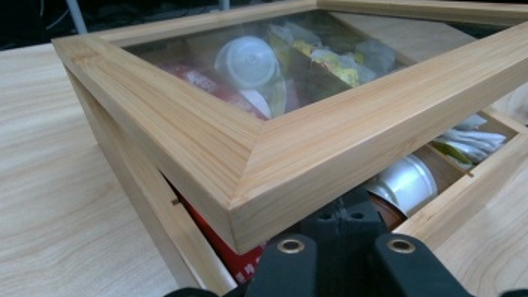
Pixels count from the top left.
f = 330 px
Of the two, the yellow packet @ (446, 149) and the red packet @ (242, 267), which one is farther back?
the yellow packet
